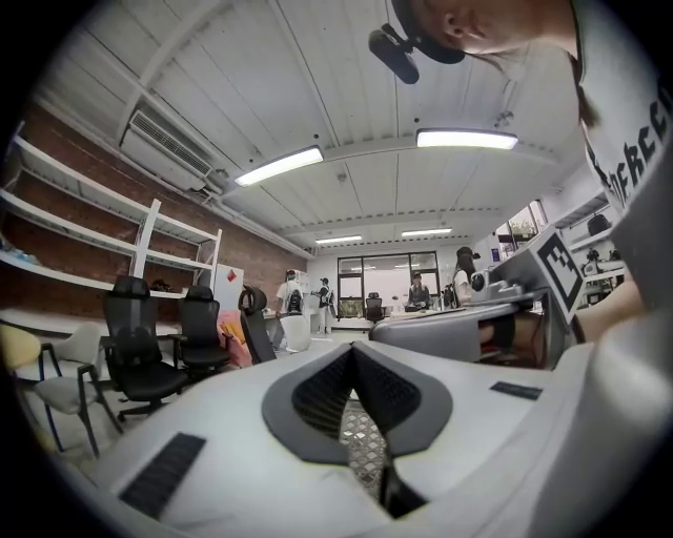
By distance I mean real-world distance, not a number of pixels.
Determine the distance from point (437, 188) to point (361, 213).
1.5 m
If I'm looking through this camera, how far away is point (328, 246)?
4.6 m
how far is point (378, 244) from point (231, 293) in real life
3.7 m
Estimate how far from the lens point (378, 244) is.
4.5 m
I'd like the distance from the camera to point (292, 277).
2.9 m
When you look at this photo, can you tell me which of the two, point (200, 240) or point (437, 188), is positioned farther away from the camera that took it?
point (437, 188)
